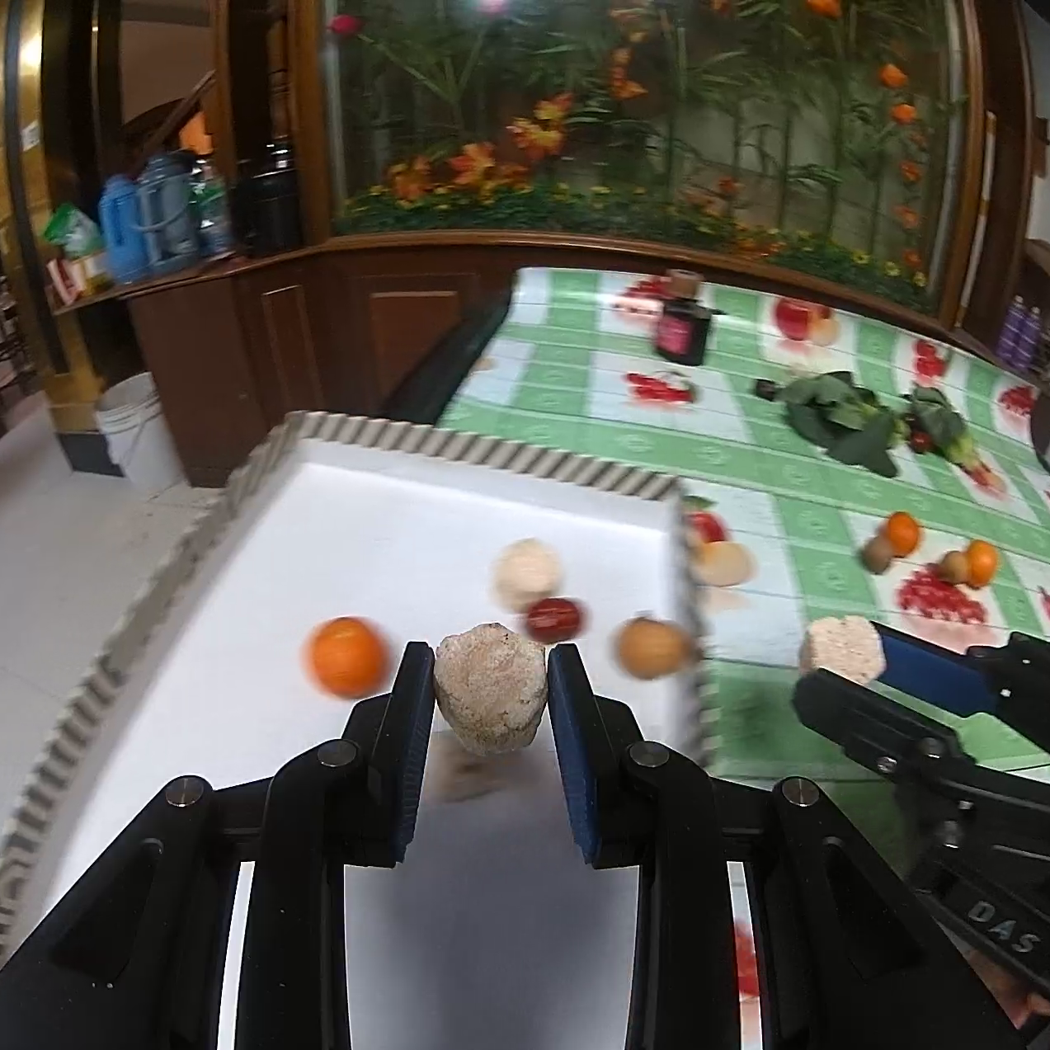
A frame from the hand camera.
Query: If the hand sits mid-frame, which side of it, right or left, has more room to spare because of the white tray at x=364, y=529?
Result: right
Query: If the round beige cake at x=492, y=698 and the brown fruit at x=652, y=648 were swept leftward together in the camera's view, which of the round beige cake at x=492, y=698 or the brown fruit at x=652, y=648 would be at the back, liable to be bumped from behind?
Result: the brown fruit
Query: Sorting items by how far they are from the camera, farthest first, does the round beige cake at x=492, y=698 come after the red date?
Result: yes
